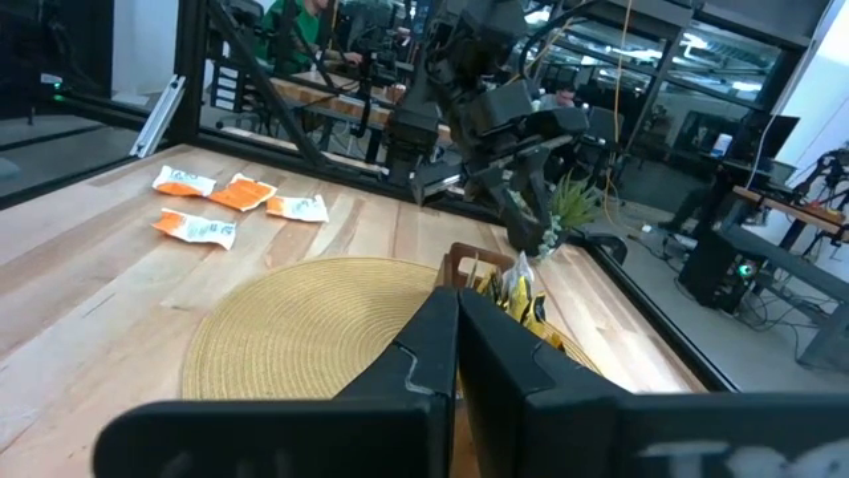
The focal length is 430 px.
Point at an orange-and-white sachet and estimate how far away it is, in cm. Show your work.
Location: (183, 226)
Opposite edges: (159, 221), (234, 238)
Size in the image = √((234 - 159)² + (238 - 221)²) = 77 px
True size ≈ 7.7 cm
Depth = focal length · true size / size in the image = 430 · 7.7 / 77 = 43.0 cm
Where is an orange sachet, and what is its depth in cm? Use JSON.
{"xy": [246, 193], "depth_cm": 56.8}
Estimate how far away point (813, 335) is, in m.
2.872
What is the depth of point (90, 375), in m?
0.263
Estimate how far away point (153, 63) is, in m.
3.316
